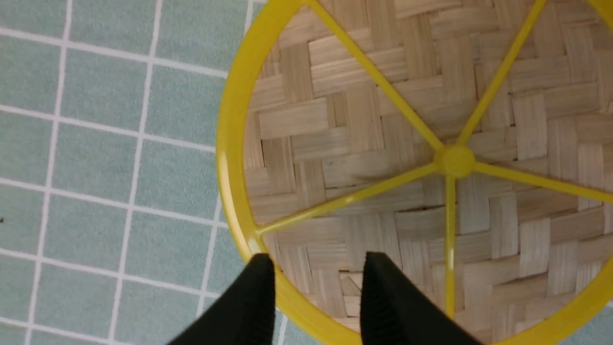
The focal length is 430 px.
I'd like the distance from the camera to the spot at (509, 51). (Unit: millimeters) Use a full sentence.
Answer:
The spot at (509, 51) sits 182mm from the camera.
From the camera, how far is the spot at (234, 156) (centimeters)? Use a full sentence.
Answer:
Relative to the camera, the spot at (234, 156) sits at a depth of 19.6cm.
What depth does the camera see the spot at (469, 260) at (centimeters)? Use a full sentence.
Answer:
The depth of the spot at (469, 260) is 19.3cm.
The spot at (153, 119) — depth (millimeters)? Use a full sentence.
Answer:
Along the camera's viewing axis, the spot at (153, 119) is 219mm out.
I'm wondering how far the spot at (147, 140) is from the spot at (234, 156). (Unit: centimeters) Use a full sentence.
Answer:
Between the spot at (234, 156) and the spot at (147, 140), the distance is 5.5cm.
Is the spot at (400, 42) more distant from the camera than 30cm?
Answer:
Nope
